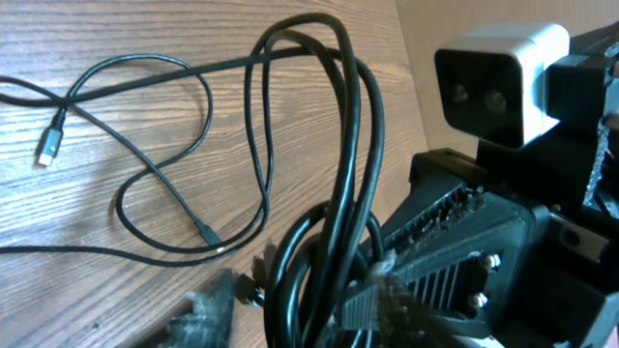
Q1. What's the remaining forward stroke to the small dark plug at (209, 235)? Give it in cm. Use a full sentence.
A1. The gripper's remaining advance to be level with the small dark plug at (209, 235) is 20.1 centimeters.

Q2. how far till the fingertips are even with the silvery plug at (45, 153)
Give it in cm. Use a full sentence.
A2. The forward distance from the fingertips along the approach axis to the silvery plug at (45, 153) is 14.5 centimeters.

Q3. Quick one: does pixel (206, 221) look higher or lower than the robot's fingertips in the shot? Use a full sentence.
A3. In the shot, pixel (206, 221) appears higher than the robot's fingertips.

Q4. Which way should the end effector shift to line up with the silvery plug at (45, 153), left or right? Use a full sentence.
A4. To center on the silvery plug at (45, 153), the arm must translate left.

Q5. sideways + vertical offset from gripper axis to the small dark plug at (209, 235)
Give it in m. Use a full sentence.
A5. It's 0.107 meters left and 0.133 meters down in the gripper's frame.

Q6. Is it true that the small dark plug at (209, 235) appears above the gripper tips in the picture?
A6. Yes.

